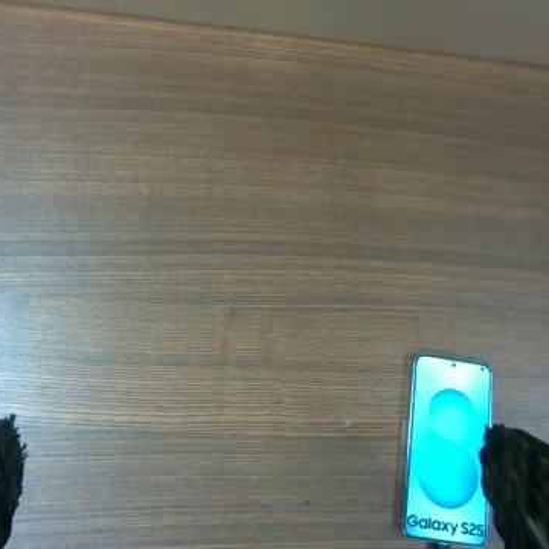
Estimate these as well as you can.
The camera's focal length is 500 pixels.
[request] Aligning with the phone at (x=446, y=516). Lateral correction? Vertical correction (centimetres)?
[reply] right: 15.0 / down: 27.8
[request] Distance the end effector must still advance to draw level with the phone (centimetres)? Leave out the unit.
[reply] 20.2
